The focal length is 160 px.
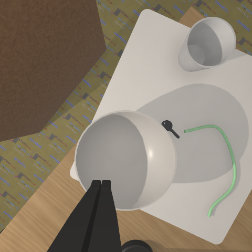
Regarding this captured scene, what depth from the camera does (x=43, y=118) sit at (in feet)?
3.62

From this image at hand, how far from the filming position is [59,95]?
42.39 inches

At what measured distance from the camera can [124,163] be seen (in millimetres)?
393

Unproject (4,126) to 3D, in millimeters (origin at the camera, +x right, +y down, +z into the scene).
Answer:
(-599, 4, 765)

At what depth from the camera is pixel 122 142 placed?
389 millimetres

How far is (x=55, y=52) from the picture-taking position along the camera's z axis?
2.294ft

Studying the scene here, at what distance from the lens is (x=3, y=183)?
1.27m

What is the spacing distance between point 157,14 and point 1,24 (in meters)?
0.40

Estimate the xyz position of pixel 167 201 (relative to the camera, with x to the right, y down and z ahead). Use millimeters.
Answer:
(100, 185, 408)

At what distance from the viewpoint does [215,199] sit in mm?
411

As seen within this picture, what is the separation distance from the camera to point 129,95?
386 mm

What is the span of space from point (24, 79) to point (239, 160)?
77.6cm

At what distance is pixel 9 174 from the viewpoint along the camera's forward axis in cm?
126.7

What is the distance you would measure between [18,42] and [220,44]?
56.2 centimetres

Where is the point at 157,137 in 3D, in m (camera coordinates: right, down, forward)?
(0.066, 0.024, 0.357)
